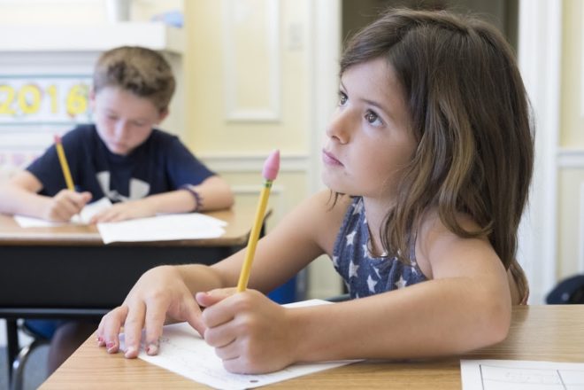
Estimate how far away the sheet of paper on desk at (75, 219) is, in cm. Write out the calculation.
Opposite edges: (18, 224), (111, 205)
Actual size ≈ 17.5 cm
Size in pixels = √((111 − 18)² + (224 − 205)²) = 95 px
Focal length ≈ 1330 px
Distance = focal length × actual size ÷ size in pixels = 1330 × 17.5 ÷ 95 = 245.0 cm
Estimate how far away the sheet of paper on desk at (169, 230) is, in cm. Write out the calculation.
Opposite edges: (98, 230), (227, 225)
Actual size ≈ 22.4 cm
Size in pixels = √((227 − 98)² + (230 − 225)²) = 129 px
Distance = focal length × actual size ÷ size in pixels = 1330 × 22.4 ÷ 129 = 230.9 cm
